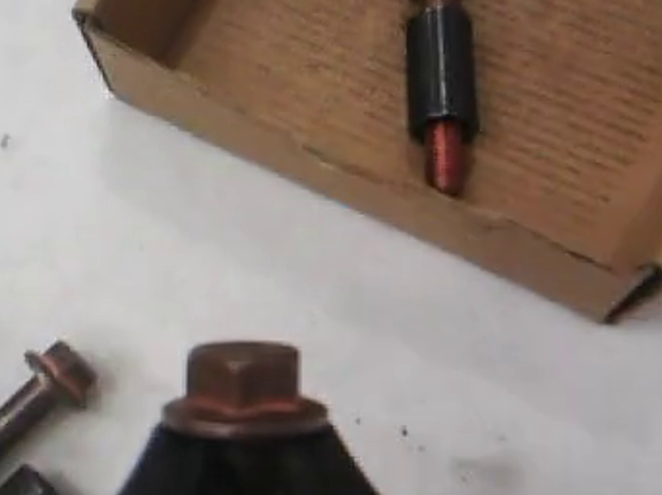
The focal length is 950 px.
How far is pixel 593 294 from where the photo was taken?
23.0cm

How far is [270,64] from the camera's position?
271mm

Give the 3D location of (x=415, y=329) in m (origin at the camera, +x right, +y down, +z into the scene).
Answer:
(0.021, 0.021, 0.244)

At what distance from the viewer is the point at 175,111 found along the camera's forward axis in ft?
0.83

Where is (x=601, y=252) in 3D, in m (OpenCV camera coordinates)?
(0.068, 0.001, 0.250)

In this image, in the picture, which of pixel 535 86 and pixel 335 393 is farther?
pixel 535 86

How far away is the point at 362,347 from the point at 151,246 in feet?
0.20

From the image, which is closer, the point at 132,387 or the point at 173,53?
the point at 132,387

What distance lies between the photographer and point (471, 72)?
10.03 inches

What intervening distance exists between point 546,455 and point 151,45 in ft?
0.49

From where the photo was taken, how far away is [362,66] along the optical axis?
271 mm

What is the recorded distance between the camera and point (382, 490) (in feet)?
0.76

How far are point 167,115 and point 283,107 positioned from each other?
33 mm

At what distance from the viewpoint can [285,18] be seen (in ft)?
0.91

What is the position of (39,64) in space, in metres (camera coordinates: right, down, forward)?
(-0.086, -0.054, 0.273)

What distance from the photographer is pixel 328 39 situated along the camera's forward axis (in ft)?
0.90

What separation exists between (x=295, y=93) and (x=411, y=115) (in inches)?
1.38

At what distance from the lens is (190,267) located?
251 millimetres

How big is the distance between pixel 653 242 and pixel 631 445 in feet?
0.17

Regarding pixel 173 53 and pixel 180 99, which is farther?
pixel 173 53

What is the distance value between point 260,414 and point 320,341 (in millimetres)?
136
